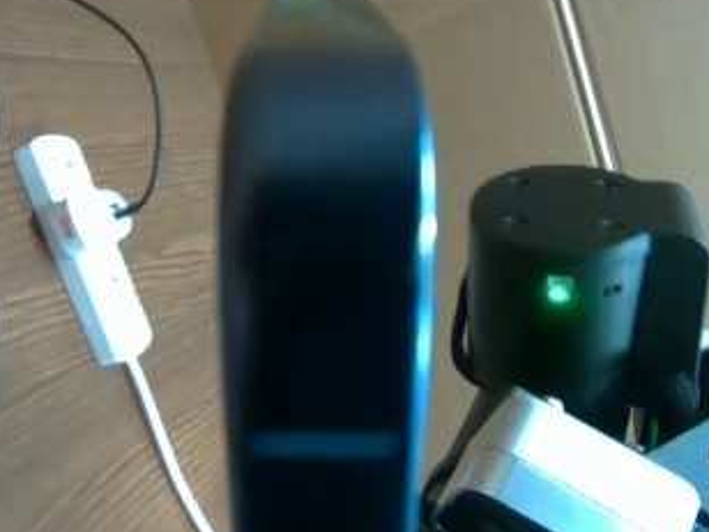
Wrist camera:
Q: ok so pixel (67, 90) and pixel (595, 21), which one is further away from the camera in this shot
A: pixel (595, 21)
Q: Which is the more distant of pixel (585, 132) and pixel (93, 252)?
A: pixel (585, 132)
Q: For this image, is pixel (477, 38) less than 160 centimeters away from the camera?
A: Yes.
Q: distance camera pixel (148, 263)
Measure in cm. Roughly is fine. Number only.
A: 77
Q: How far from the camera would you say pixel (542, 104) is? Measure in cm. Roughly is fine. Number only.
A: 89
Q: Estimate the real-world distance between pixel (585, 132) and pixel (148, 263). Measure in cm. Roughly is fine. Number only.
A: 52
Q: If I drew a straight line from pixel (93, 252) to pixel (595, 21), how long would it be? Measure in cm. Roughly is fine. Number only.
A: 60
